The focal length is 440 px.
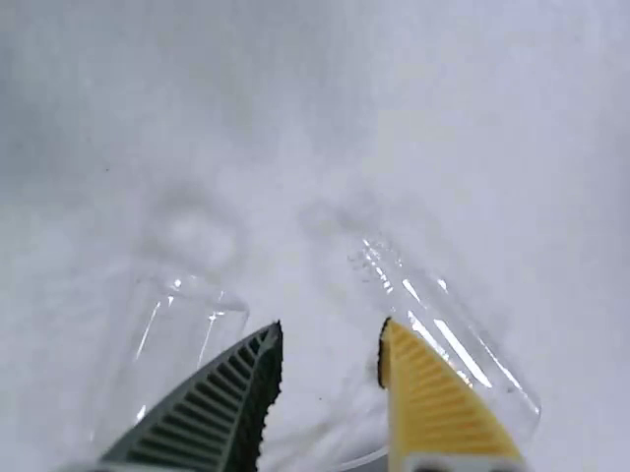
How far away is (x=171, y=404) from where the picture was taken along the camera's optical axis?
0.09 m

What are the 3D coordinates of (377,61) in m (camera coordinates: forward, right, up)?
(0.174, 0.024, 0.069)

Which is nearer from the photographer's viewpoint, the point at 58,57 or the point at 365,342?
the point at 58,57

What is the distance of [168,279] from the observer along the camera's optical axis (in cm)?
17.2

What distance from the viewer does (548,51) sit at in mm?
194

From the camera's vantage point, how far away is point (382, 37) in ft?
0.57

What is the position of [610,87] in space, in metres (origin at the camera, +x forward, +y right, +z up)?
(0.207, 0.138, 0.070)

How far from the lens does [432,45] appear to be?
0.18m

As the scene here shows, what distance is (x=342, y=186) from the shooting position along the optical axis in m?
0.18

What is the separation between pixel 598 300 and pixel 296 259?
0.17 m

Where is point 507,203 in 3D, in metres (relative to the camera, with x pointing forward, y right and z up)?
(0.203, 0.088, 0.016)

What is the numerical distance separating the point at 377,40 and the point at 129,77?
9.3cm

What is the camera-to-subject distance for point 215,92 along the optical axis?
0.16 metres

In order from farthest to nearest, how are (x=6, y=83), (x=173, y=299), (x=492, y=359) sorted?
1. (x=492, y=359)
2. (x=173, y=299)
3. (x=6, y=83)

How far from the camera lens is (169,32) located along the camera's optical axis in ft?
0.51

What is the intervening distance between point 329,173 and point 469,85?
70 mm

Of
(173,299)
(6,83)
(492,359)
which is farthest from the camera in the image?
(492,359)

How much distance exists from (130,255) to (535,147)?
0.586 feet

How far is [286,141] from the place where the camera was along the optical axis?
0.563 feet

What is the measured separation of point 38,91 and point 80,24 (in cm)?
2.6

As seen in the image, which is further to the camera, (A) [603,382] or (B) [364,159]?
(A) [603,382]

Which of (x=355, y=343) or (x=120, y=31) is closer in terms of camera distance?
(x=120, y=31)

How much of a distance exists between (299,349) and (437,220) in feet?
0.27
